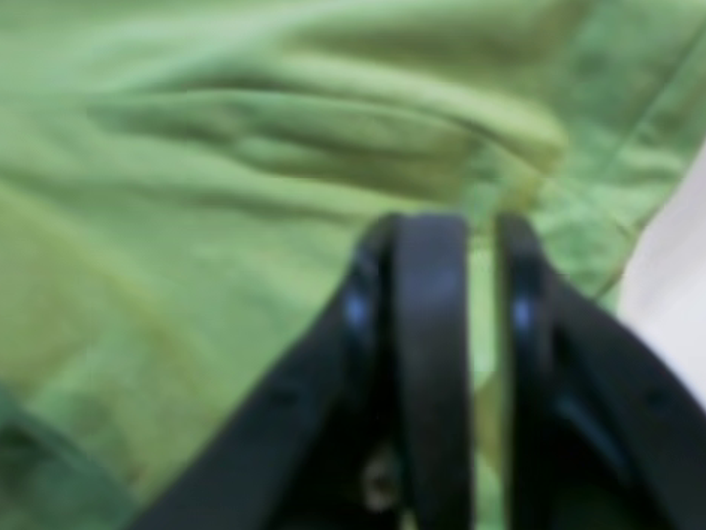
Input: How far into the scene is the spot at pixel <452, 434>, counting from the camera? Roughly is fine.
Output: approximately 9cm
Input: How far into the scene is the spot at pixel <413, 354>, counting from the camera? Roughly is fine.
Output: approximately 9cm
Input: How far into the scene is the spot at pixel <605, 436>, counting from the camera? Roughly is fine.
Output: approximately 8cm
Input: How far into the scene is the spot at pixel <558, 407>, counting from the camera? Roughly is fine.
Output: approximately 9cm
Input: How far into the scene is the spot at pixel <406, 135>, counting from the camera? Roughly is fine.
Output: approximately 19cm
Input: How far into the scene is the spot at pixel <352, 340>, counting from the camera? Roughly is fine.
Output: approximately 9cm
Input: Between the spot at pixel <452, 434> and the spot at pixel <605, 436>, how far is it? Roughly is fine.
Output: approximately 2cm
Input: So how far away from us is the spot at pixel <636, 69> in this picture? Roughly is fine.
Output: approximately 18cm
